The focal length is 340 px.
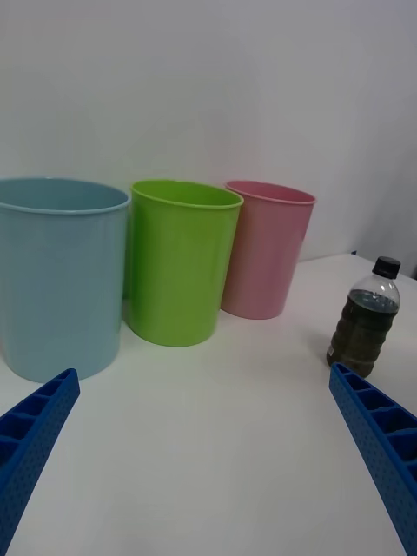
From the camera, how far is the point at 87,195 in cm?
46.0

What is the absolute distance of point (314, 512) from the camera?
0.303 meters

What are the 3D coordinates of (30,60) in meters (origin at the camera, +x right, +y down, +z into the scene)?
(-0.211, -0.262, 0.404)

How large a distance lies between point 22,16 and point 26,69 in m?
0.052

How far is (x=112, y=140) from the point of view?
1.621 feet

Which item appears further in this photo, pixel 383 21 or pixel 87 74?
pixel 383 21

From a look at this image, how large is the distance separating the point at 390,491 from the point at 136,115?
0.529m

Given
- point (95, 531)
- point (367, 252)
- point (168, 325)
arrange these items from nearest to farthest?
1. point (95, 531)
2. point (168, 325)
3. point (367, 252)

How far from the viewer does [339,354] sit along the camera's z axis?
1.594 ft

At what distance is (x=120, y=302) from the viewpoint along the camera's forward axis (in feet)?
1.383

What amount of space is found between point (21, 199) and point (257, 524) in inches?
16.84

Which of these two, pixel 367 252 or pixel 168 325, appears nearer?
pixel 168 325

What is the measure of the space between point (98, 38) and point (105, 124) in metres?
0.101

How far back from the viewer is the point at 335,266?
0.923m

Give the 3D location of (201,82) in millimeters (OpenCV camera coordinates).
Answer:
(-10, -312, 538)

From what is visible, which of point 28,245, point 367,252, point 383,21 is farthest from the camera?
point 367,252

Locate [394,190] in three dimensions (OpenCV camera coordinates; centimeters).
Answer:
(58.5, -27.8, 105.7)

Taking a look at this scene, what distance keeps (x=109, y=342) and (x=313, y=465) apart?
264 mm

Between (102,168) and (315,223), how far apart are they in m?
0.573

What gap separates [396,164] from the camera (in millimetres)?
995

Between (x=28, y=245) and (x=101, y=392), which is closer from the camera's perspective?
(x=28, y=245)

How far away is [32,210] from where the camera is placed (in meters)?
0.310

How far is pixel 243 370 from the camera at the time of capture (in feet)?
1.538
